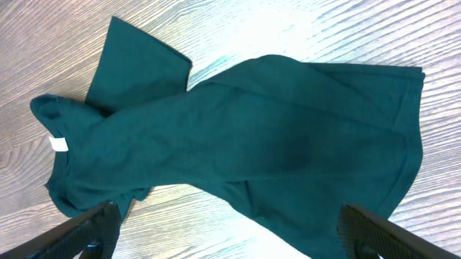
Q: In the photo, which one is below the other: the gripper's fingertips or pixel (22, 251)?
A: pixel (22, 251)
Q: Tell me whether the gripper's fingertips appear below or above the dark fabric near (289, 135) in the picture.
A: below
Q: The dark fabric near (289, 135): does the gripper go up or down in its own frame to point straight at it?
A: down
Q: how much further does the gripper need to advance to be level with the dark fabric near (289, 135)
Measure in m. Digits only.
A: 0.240
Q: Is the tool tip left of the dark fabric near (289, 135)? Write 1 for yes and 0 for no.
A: 1
